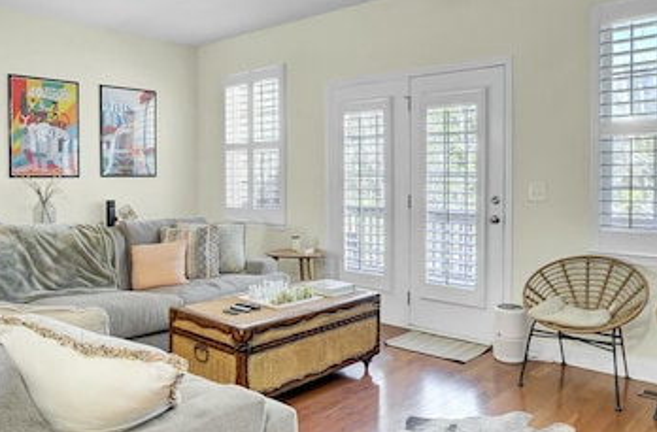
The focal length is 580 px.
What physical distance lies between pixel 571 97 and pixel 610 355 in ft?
5.37

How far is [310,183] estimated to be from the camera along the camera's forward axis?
5.30 meters

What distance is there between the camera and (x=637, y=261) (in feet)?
11.5

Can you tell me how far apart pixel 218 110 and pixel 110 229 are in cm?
220

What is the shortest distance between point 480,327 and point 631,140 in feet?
5.40

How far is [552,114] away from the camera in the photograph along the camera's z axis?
378cm

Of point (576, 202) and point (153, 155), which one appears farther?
point (153, 155)

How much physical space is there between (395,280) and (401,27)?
2.02 meters

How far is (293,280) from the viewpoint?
5.39 meters

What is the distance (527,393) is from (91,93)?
452cm

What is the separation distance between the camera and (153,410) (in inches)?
62.3

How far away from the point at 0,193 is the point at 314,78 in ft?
9.39

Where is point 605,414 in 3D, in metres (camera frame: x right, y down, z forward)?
(1.43, 1.02, 3.05)

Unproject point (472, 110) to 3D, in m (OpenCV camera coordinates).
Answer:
(1.04, -0.76, 4.17)

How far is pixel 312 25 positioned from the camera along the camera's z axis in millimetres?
5163

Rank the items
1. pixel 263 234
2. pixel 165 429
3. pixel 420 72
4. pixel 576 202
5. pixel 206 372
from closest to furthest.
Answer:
pixel 165 429
pixel 206 372
pixel 576 202
pixel 420 72
pixel 263 234

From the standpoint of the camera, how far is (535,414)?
3046mm

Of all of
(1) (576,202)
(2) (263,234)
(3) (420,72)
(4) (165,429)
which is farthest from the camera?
(2) (263,234)

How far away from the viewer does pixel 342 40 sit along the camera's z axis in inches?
195

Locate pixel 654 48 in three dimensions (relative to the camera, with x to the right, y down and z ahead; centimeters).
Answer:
(189, -98, 336)

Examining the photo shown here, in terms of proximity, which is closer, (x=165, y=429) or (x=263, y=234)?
(x=165, y=429)

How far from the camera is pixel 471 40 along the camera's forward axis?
13.6 ft

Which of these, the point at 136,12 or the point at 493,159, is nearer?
the point at 493,159
